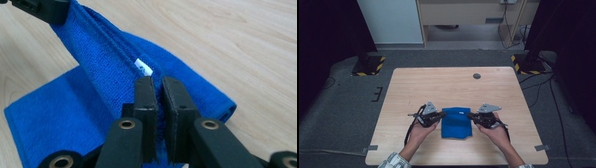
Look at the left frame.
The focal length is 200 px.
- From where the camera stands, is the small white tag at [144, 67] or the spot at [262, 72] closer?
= small white tag at [144, 67]
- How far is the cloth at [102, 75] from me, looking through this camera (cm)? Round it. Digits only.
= 13
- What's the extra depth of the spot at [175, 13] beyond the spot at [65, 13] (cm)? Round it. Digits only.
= 14
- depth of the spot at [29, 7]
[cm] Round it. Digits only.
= 14
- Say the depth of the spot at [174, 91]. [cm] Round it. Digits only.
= 9
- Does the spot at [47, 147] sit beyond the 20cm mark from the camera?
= No.
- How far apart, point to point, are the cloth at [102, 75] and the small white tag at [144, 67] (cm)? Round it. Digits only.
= 4
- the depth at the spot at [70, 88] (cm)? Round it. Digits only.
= 20
